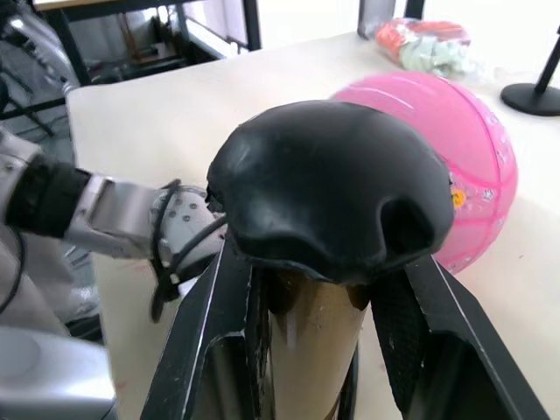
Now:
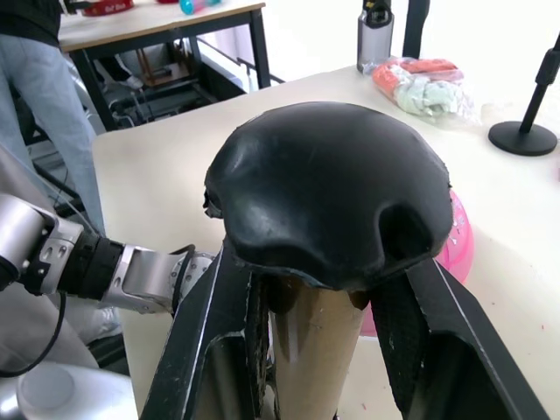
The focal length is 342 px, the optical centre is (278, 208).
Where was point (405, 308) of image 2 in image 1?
on the gripper
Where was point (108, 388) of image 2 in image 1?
[80, 358]
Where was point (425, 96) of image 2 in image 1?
[434, 54]
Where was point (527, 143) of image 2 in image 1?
[543, 102]
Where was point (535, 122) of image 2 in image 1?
[551, 85]
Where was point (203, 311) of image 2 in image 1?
on the gripper
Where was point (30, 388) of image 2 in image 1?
out of view
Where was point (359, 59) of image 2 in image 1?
[360, 23]
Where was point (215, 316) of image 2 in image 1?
on the gripper
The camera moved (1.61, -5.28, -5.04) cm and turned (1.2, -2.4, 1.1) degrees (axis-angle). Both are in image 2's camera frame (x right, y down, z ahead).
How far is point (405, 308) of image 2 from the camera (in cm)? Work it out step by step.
Match in image 1: it moves with the camera, so can't triangulate
Depth by eye ≈ 6.8 cm
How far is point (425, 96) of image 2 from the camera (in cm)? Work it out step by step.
Match in image 1: (434, 54)
Lens distortion: small
With the camera's turn undone = (434, 54) rotated by (-1.2, 2.4, -1.1) degrees = (447, 56)
Parallax in y = 56 - 96 = -40 px
Pixels from centre = 56 - 208 = -152 px
Depth = (focal length · move down - pixels from centre · move ahead) / parallax = (342 · (-5.28) - (-152) · (-5.04)) / (-40) = (-1805.76 - 766.08) / (-40) = -2571.84 / (-40) = 64.3 cm
